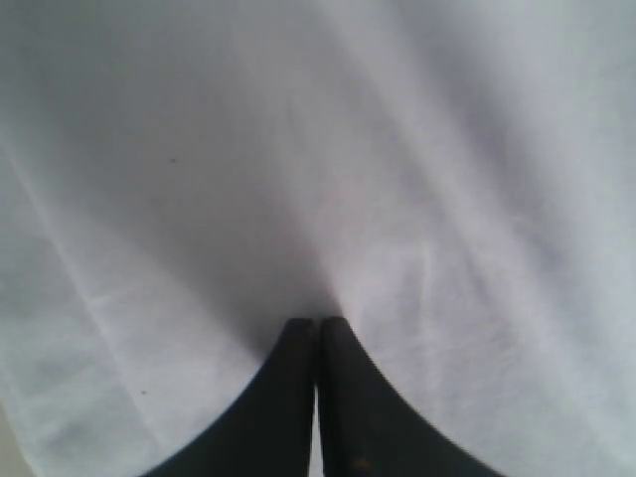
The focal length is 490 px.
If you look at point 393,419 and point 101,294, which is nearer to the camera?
point 393,419

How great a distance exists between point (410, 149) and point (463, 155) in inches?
0.47

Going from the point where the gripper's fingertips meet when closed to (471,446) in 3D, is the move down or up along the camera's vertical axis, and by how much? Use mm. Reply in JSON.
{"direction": "down", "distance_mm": 21}

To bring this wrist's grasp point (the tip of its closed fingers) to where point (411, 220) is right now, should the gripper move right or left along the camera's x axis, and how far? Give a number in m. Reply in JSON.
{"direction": "right", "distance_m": 0.023}

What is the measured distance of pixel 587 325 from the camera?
0.111m

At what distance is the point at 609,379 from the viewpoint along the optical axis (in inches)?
4.35

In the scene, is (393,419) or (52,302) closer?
(393,419)

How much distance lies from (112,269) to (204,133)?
0.129 feet

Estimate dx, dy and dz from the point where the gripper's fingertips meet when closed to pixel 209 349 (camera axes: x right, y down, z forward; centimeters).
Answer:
(-2.6, 0.0, 0.1)

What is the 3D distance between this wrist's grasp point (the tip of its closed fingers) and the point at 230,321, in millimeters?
22

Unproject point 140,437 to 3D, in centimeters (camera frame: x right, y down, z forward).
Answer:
(-4.5, 5.5, 12.5)

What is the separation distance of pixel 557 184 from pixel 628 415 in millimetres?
54

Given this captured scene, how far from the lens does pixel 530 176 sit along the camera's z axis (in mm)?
111

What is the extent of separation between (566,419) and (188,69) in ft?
0.384

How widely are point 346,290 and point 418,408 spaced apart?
33mm

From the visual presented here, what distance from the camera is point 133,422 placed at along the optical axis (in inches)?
4.94

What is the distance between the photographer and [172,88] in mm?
111

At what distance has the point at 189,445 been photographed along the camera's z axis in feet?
0.222

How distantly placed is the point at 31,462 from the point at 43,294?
4.7cm

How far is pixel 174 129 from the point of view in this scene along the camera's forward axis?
113mm

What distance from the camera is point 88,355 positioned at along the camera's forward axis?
0.123m

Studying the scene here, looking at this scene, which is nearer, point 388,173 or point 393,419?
point 393,419

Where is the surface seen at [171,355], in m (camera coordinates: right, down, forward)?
(-0.036, 0.034, 0.122)

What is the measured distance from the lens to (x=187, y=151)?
0.114 metres

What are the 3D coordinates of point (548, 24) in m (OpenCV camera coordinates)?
(0.051, -0.043, 0.108)
